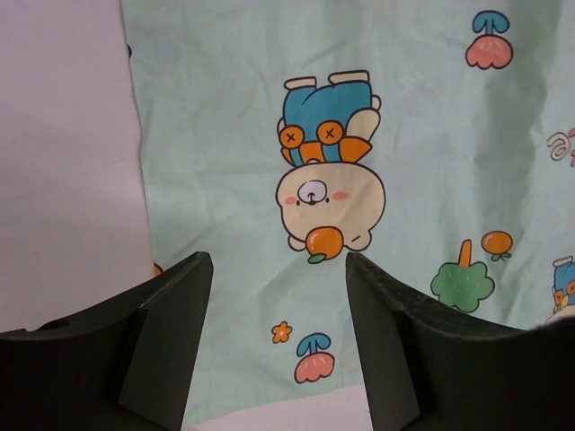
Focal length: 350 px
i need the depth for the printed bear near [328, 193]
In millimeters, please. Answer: around 233 millimeters
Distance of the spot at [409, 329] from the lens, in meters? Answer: around 0.072 meters
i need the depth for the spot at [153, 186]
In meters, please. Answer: around 0.204 meters
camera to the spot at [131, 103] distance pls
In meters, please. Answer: around 0.192 meters
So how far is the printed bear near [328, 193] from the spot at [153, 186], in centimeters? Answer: around 10.9 centimeters
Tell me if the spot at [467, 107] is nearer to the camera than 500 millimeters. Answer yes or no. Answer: yes
